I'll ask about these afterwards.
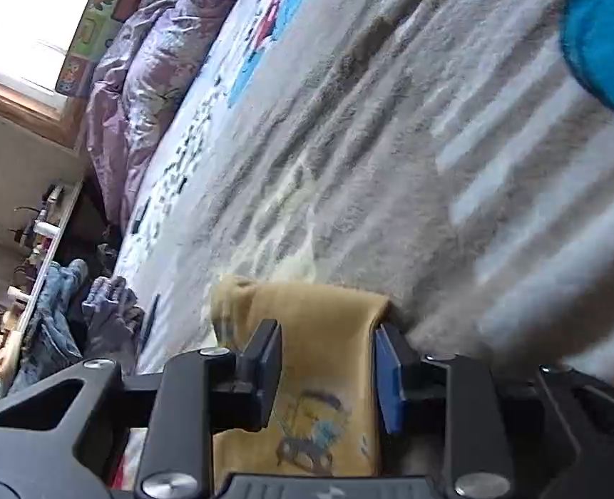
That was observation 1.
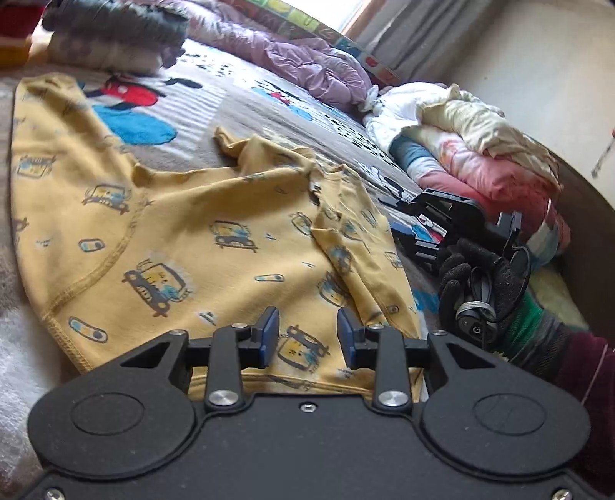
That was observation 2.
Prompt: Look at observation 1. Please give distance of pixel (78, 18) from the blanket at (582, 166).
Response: Around 6 feet.

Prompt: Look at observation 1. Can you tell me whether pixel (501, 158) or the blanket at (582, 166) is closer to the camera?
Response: Should be the blanket at (582, 166).

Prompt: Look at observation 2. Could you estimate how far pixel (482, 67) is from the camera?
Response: About 5 feet.

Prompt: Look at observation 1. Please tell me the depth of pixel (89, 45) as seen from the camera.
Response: Close to 5 feet.

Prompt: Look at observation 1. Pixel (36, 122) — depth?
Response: The camera is 6 feet from pixel (36, 122).

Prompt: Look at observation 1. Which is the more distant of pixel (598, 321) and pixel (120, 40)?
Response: Pixel (120, 40) is the more distant one.

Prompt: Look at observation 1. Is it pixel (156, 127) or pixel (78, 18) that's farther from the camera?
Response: Pixel (78, 18) is deeper.

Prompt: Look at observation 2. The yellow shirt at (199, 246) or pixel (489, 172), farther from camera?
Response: My answer is pixel (489, 172).

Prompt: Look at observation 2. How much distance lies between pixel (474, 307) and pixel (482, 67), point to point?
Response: Roughly 7 feet.

